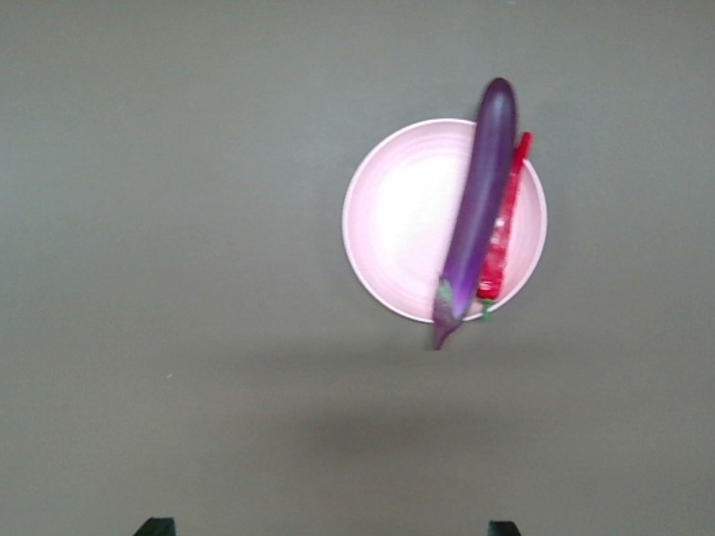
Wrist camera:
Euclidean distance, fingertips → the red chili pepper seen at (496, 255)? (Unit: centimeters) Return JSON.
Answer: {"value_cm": 39.8}
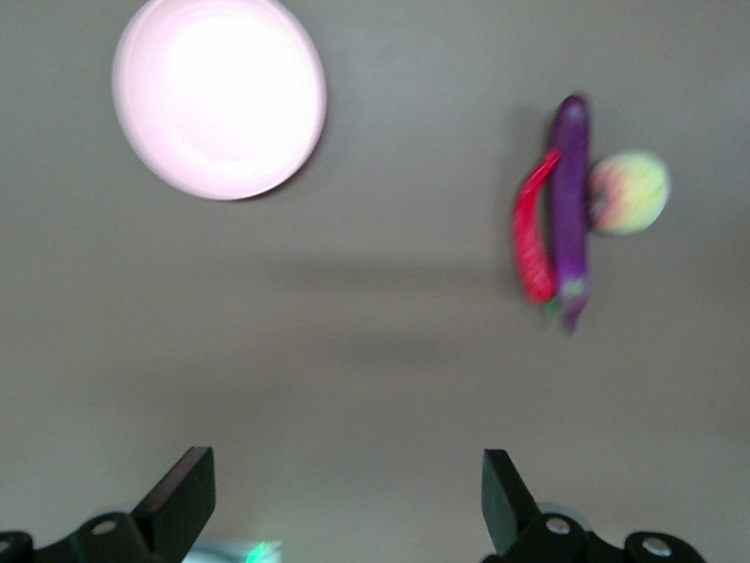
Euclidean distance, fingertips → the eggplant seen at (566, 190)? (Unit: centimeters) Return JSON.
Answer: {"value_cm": 38.8}
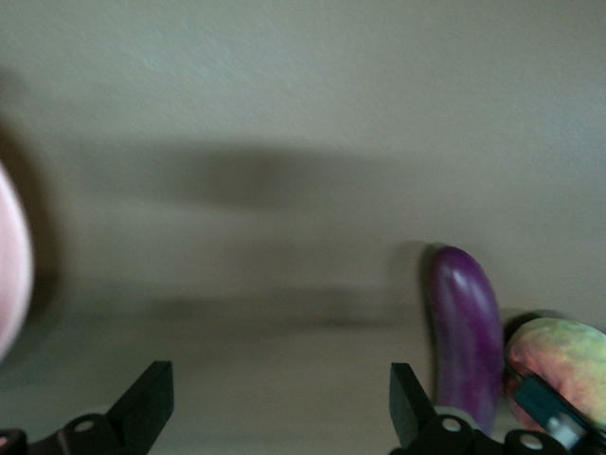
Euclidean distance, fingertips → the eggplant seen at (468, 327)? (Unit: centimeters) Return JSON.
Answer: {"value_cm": 11.9}
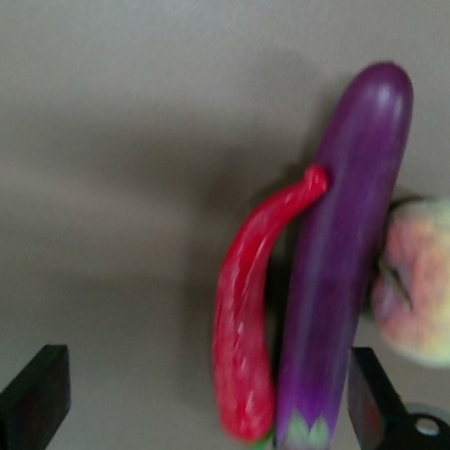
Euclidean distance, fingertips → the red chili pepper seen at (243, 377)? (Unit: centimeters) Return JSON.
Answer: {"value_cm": 9.6}
